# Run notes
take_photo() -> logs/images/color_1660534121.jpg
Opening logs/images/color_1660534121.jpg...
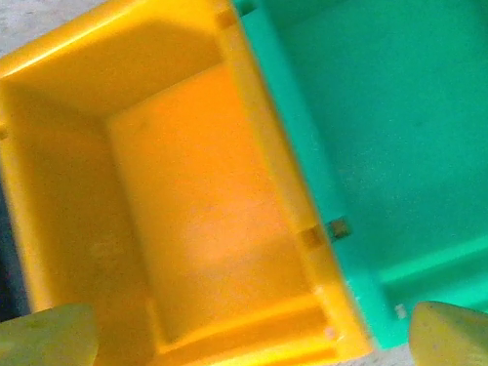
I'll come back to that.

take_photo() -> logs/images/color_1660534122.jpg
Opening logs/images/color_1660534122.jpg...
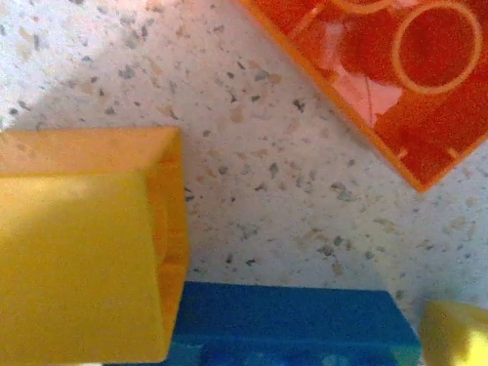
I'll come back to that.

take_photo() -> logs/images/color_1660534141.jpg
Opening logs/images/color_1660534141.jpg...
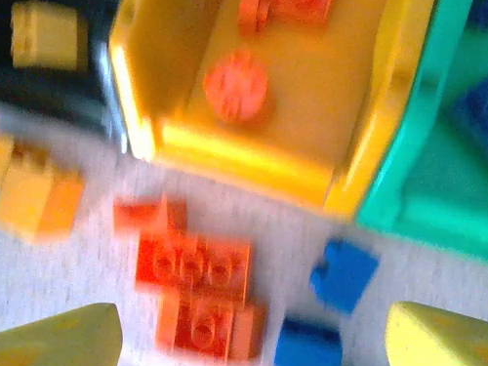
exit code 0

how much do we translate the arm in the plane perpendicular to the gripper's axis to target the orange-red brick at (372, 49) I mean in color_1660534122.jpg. Right by 0.8 in, up by 2.5 in.
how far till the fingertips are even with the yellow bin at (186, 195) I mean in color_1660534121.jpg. 5.1 in.
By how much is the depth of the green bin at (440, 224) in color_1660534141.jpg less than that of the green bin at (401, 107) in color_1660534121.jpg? 1.3 in.
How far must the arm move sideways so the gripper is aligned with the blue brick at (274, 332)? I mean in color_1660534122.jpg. Right by 0.2 in.
